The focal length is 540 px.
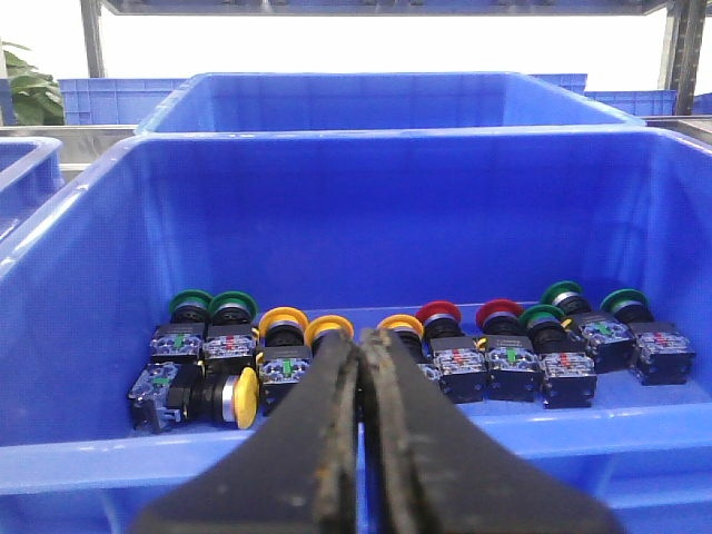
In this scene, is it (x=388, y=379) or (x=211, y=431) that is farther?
(x=211, y=431)

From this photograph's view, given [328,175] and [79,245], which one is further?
[328,175]

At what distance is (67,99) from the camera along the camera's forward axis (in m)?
1.398

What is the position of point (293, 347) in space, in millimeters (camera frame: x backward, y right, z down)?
(-391, -46, 76)

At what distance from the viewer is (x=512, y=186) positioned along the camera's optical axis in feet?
1.466

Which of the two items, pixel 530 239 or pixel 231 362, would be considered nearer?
pixel 231 362

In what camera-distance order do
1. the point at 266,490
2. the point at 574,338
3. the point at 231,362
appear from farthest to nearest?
the point at 574,338 → the point at 231,362 → the point at 266,490

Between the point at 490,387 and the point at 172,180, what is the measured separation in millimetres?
280

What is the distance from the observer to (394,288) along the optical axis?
1.569 feet

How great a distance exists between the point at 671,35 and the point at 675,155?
6.239 feet

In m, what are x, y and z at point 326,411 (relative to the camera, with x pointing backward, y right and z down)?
(-0.086, -0.005, 0.027)

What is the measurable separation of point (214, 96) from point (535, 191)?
45.3 cm

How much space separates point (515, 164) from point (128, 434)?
0.341 m

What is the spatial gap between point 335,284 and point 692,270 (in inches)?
10.78

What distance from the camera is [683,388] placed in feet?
1.300

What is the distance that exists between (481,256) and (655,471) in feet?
1.038

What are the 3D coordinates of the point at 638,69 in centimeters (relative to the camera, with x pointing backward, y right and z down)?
(-212.9, 108.7, -66.8)

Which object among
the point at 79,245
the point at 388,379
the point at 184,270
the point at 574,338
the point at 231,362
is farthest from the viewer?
the point at 184,270

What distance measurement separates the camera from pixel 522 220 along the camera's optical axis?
18.18 inches

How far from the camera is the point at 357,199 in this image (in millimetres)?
439

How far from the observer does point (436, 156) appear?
429 mm

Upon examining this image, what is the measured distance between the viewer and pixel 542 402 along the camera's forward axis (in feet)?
1.271

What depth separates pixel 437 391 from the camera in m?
0.091
